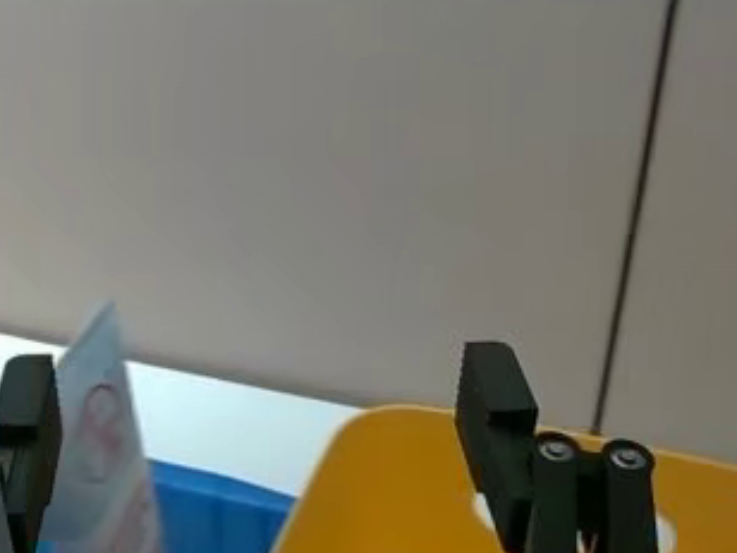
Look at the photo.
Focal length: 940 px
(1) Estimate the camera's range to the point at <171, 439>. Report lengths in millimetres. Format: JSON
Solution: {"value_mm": 563}
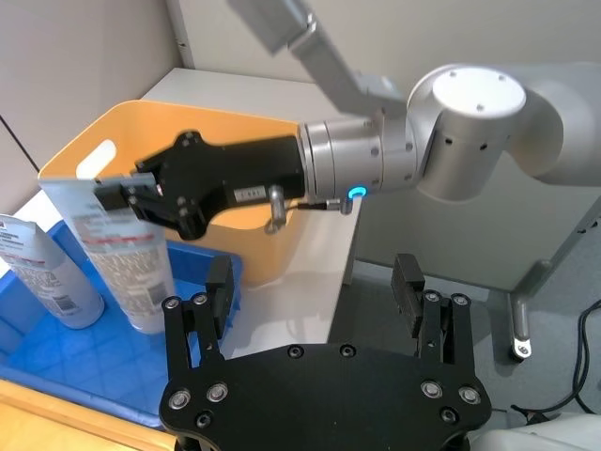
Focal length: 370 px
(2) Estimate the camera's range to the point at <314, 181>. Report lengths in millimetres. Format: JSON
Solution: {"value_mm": 244}
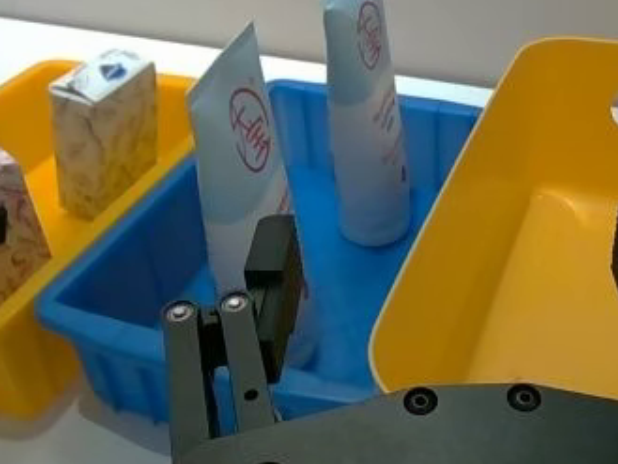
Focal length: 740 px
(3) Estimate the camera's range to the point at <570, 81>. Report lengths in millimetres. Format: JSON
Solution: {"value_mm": 418}
